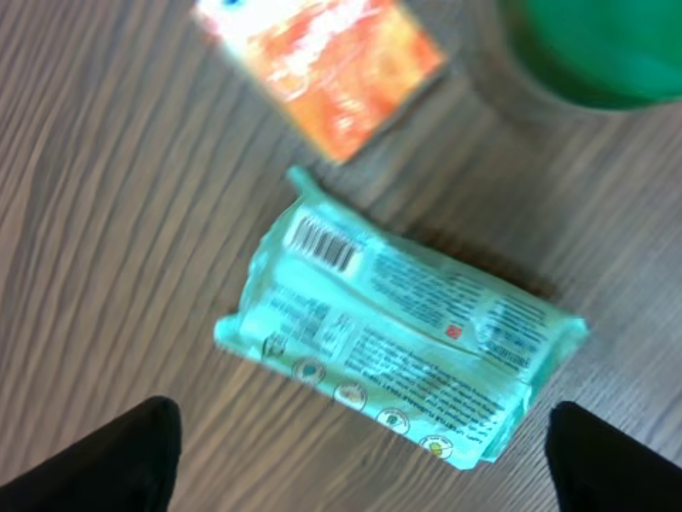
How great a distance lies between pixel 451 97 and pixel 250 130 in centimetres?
8.1

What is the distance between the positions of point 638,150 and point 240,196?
0.160m

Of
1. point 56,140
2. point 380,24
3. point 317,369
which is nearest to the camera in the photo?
point 380,24

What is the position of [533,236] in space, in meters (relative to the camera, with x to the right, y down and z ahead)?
(0.079, -0.008, 0.184)

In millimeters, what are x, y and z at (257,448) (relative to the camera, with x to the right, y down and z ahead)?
(-39, 92, 222)

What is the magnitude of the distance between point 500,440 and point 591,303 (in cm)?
7.0

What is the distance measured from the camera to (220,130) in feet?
0.624

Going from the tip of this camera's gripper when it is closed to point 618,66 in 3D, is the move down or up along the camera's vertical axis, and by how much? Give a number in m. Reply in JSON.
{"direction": "up", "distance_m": 0.075}

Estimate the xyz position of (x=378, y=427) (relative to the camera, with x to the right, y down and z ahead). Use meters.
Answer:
(0.018, 0.079, 0.212)

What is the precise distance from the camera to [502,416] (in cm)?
16.5

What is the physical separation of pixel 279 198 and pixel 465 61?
0.091 meters

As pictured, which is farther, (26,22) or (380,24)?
(26,22)

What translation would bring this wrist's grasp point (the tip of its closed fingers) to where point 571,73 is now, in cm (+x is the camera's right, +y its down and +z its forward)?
(4.5, -7.4, 0.2)

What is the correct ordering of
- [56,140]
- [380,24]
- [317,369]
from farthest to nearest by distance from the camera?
[56,140], [317,369], [380,24]

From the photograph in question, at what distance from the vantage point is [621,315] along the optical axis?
18.8cm

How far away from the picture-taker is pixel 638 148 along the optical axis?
0.172 meters

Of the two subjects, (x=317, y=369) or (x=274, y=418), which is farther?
(x=274, y=418)

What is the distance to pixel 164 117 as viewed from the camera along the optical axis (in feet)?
0.629

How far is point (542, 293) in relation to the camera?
0.189 m

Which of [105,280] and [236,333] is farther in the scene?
[105,280]

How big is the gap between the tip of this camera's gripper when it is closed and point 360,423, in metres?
0.125

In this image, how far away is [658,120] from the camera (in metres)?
0.169

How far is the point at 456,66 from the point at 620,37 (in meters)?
0.086

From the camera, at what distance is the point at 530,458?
207mm

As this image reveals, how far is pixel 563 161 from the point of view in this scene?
176 millimetres

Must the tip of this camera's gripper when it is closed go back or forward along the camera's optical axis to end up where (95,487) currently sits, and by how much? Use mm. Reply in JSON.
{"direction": "back", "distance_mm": 25}
